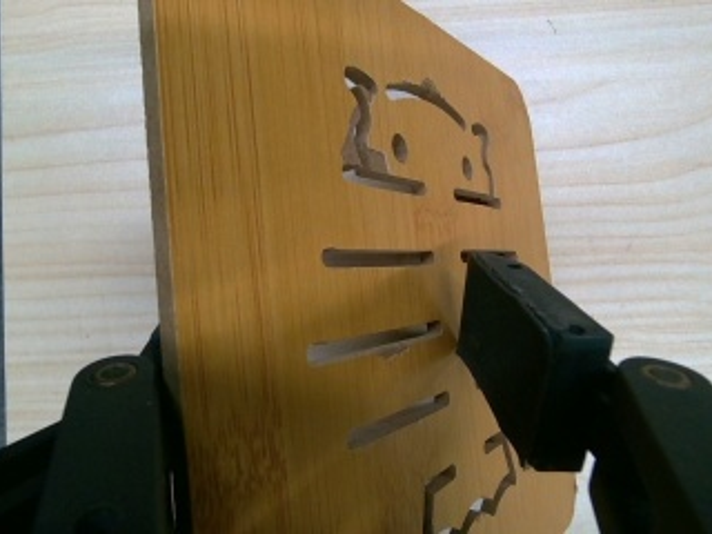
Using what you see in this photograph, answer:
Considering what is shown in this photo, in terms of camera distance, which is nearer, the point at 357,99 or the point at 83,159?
the point at 357,99

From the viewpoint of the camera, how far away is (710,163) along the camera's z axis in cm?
17.8

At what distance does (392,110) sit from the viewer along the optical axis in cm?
10.1

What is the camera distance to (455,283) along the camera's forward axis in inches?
4.57

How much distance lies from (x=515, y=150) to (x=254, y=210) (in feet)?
0.38

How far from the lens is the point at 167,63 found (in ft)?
0.21

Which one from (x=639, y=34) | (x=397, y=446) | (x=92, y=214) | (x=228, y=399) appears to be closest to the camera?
(x=228, y=399)

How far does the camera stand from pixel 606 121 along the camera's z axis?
0.18 metres

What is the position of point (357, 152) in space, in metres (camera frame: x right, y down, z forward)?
(0.000, -0.022, 0.092)

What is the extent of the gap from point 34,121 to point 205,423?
0.493ft

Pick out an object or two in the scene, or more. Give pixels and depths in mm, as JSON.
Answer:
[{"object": "thin orange wooden board", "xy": [290, 277], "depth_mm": 77}]

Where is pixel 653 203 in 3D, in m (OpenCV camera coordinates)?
(0.102, -0.022, 0.175)

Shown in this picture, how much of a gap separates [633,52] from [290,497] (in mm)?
188

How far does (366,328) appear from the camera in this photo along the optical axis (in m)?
0.09

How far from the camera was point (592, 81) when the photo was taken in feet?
0.58

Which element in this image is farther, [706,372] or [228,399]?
[706,372]

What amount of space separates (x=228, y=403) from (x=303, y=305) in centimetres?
2.0

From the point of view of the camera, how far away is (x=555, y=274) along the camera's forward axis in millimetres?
170
